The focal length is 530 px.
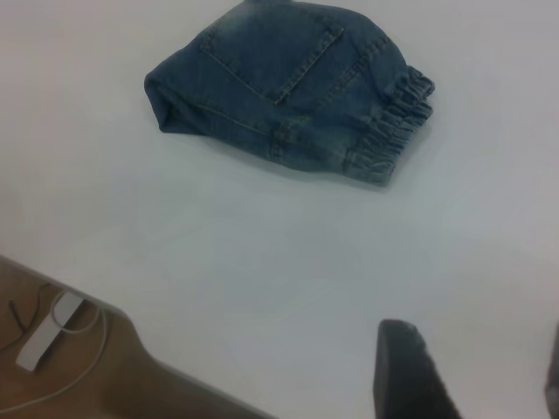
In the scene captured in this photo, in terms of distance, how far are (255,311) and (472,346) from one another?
0.574 ft

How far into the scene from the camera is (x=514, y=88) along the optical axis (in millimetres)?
563

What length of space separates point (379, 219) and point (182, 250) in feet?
0.606

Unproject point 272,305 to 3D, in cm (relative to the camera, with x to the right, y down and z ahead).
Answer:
(-0.2, 7.8, 45.3)

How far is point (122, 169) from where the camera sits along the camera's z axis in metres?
0.558

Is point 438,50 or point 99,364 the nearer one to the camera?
point 438,50

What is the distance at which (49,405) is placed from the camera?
1.296 meters

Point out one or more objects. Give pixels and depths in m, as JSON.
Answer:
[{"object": "table", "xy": [306, 262], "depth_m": 0.472}, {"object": "folded pants", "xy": [288, 88], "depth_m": 0.531}]

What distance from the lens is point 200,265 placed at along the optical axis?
482mm

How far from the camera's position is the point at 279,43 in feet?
1.861

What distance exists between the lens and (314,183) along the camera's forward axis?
1.709 ft

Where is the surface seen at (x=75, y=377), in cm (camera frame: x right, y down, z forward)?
(-49.3, 40.6, 132.9)

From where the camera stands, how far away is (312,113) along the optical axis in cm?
51.6

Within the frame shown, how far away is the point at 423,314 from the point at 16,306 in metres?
1.329

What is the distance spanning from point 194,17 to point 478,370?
21.23 inches

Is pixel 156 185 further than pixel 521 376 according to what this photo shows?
Yes

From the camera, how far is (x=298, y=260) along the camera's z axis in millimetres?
474

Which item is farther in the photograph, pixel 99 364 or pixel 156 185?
pixel 99 364
